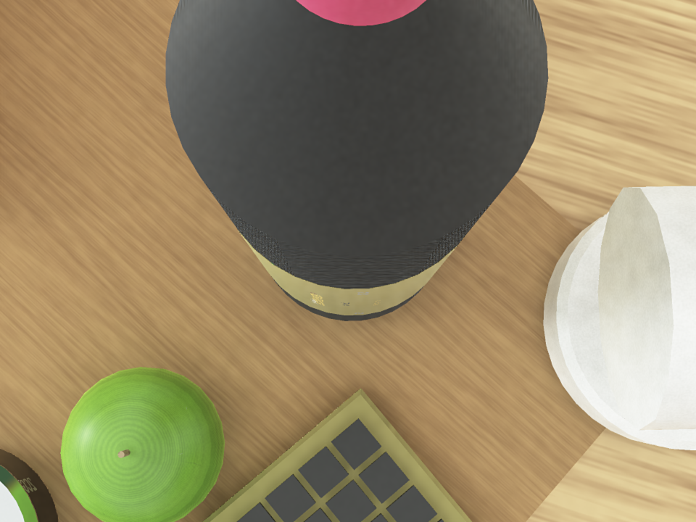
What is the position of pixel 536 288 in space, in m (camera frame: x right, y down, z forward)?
(0.089, 0.013, 0.443)

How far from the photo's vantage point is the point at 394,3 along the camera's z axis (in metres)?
0.145

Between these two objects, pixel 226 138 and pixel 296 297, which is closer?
pixel 226 138

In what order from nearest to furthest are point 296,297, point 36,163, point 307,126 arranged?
point 307,126, point 296,297, point 36,163

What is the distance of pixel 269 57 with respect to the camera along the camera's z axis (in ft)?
0.562

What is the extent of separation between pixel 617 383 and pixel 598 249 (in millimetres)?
76

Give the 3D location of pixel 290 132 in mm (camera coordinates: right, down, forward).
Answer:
(-11, -25, 182)

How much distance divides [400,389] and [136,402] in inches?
4.89

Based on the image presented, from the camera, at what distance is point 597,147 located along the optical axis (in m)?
0.452

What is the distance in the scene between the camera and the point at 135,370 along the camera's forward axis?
39.7 centimetres

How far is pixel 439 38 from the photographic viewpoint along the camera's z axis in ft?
0.545

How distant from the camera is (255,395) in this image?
436 millimetres

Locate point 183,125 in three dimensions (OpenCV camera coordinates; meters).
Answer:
(-0.037, -0.030, 0.209)

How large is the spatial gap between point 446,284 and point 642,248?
13.4cm

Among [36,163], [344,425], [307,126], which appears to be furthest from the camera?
[36,163]

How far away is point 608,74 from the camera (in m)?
0.457

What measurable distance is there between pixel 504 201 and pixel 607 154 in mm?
55

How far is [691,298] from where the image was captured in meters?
0.293

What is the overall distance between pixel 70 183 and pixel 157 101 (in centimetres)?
5.7

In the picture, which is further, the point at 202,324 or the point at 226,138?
the point at 202,324

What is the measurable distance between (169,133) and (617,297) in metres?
0.225

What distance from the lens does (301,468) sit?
16.35 inches

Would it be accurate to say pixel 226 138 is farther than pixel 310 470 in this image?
No
